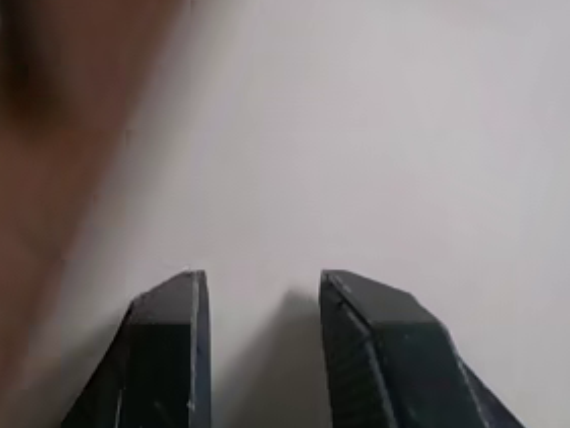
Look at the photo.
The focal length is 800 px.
point (254, 264) distance from viewpoint ... 4.3 inches
measured depth of point (270, 400) ... 3.9 inches
spatial distance point (39, 191) to point (270, 400) ... 1.5 inches
point (7, 193) distance from lens ... 3.5 inches
